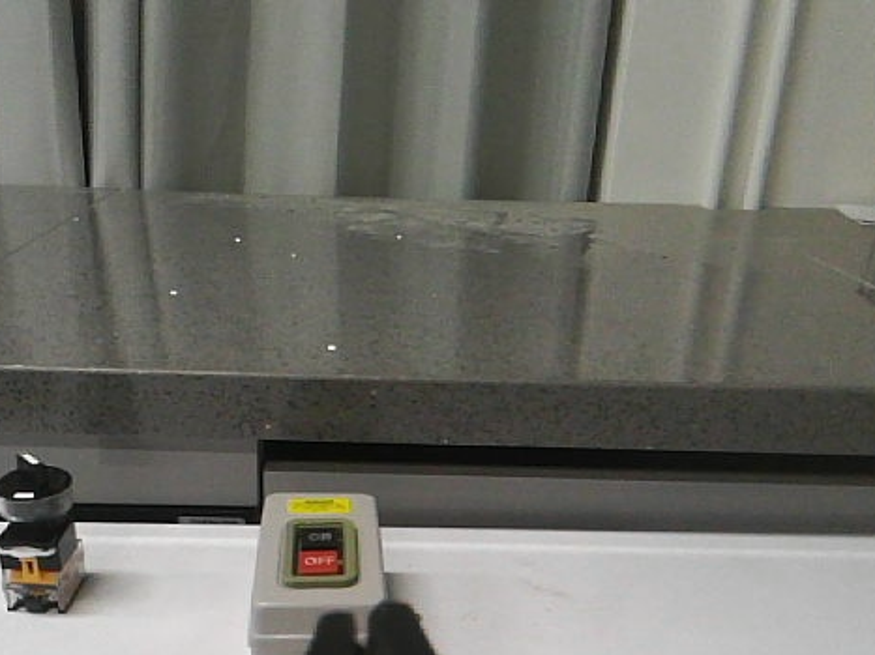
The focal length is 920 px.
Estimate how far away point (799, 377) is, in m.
0.515
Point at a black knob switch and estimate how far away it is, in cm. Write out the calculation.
Pixel: (38, 536)
Opposite edges: (32, 456), (45, 611)
Apparent size = sqrt((45 - 32)^2 + (611 - 456)^2) = 156 px
Actual size: about 7.7 cm
Depth = focal length * actual size / apparent size = 920 * 7.7 / 156 = 45.4 cm
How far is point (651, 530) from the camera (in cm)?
54.7
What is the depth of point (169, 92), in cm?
104.2
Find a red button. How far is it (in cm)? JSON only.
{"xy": [319, 562], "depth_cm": 40.6}
